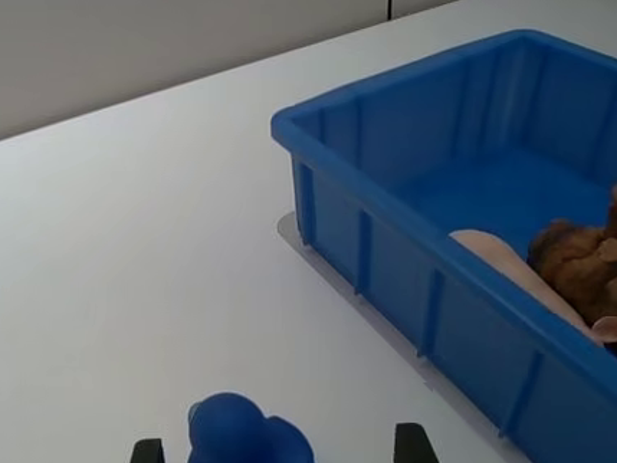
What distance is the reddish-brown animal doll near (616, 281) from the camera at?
8.6 inches
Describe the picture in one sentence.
A blue plastic bin holding a brown fuzzy item and a beige item sits on a white table, with a rounded blue object near the dark gripper tips at the bottom.
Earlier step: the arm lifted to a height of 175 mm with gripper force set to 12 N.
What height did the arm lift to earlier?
175 mm
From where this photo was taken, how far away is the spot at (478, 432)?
8.9 inches
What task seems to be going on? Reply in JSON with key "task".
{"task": "picking up objects and placing them in the blue bin"}
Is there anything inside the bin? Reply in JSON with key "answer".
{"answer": "yes"}
